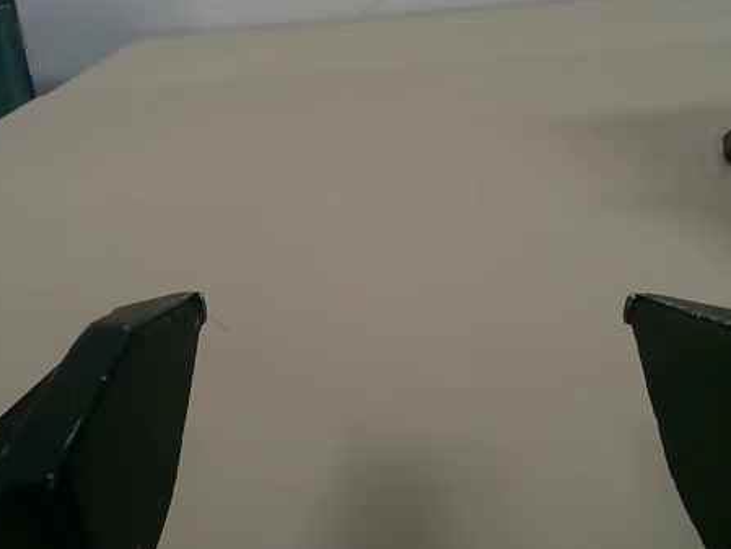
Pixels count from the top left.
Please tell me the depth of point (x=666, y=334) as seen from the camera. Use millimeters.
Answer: It's about 92mm away.
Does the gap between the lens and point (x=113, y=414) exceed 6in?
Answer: No
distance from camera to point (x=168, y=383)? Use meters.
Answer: The camera is 0.085m from point (x=168, y=383).
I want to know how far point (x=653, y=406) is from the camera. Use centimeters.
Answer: The camera is 9.5cm from point (x=653, y=406).
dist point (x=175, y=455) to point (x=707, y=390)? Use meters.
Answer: Around 0.070m, point to point.
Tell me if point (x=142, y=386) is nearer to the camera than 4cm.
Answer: No
